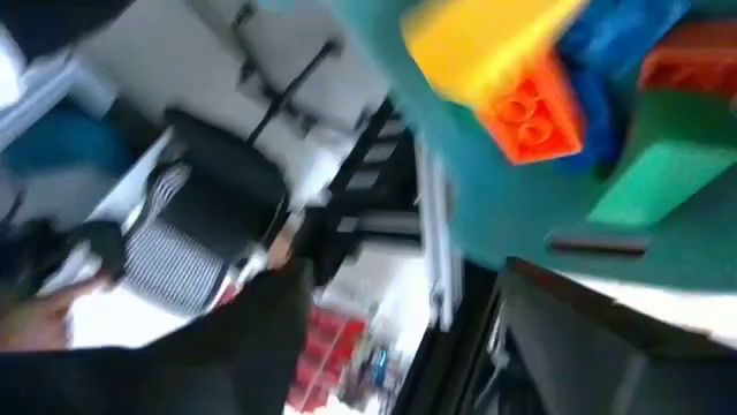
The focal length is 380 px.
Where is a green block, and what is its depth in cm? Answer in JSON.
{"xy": [682, 144], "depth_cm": 13.7}
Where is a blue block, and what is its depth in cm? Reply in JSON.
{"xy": [602, 142], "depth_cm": 17.5}
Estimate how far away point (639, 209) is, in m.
0.164
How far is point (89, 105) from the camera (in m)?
2.455
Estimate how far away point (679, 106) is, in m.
0.143
